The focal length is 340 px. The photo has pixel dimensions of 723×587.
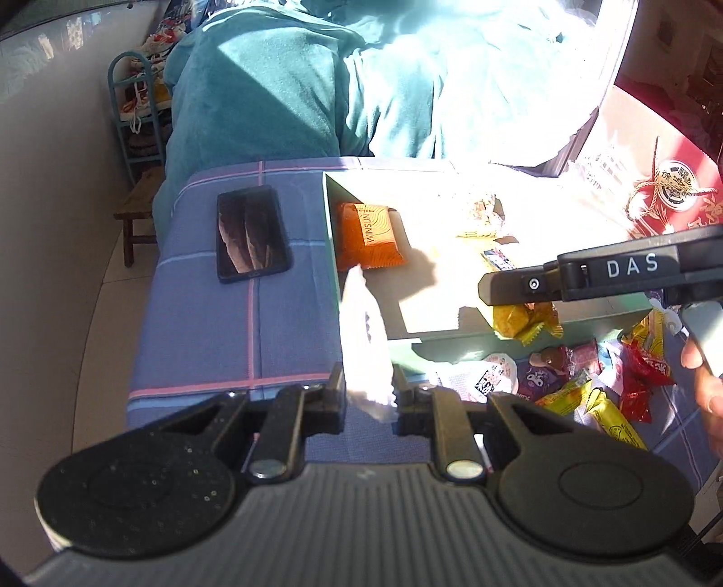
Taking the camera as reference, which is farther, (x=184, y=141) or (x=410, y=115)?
(x=410, y=115)

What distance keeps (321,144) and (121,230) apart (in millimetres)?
997

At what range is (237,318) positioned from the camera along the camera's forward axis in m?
0.299

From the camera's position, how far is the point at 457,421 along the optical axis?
79mm

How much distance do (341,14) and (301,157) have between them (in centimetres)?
72.8

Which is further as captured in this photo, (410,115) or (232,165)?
(410,115)

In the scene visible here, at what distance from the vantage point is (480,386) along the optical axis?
0.270 m

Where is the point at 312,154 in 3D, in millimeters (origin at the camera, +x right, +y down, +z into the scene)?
(-87, -222, 518)

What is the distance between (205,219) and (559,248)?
493mm

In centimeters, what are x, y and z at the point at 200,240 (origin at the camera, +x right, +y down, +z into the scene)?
(-19.7, -5.8, 36.3)

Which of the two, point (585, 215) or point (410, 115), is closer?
point (585, 215)

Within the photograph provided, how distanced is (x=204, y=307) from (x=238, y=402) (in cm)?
24.8

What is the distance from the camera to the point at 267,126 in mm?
483

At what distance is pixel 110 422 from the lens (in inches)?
24.59

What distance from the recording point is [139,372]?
248 millimetres

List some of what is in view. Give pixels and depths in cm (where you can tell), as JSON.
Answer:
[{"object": "black phone", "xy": [251, 235], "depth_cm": 36.5}, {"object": "blue checked cloth", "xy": [204, 324], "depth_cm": 29.0}, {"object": "clear-wrapped cookie packet", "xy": [363, 343]}, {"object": "red gift box", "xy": [669, 194]}, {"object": "pale green box", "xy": [332, 252], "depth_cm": 28.9}]

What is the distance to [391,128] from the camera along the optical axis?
596mm

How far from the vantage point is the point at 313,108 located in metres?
0.515
